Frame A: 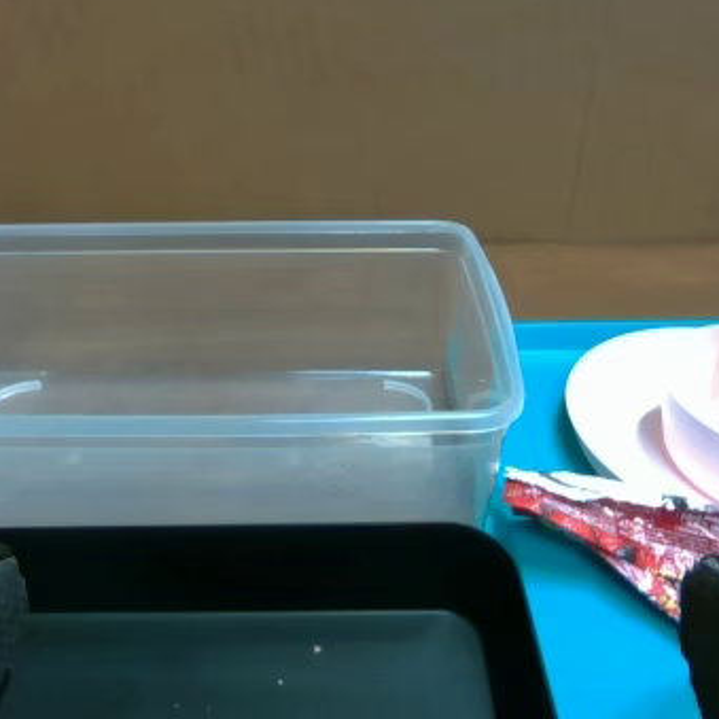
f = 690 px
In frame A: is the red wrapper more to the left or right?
right
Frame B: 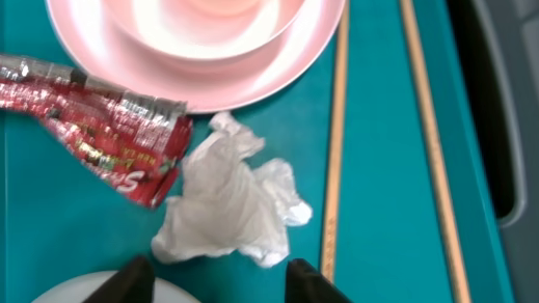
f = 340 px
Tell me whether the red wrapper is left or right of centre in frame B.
left
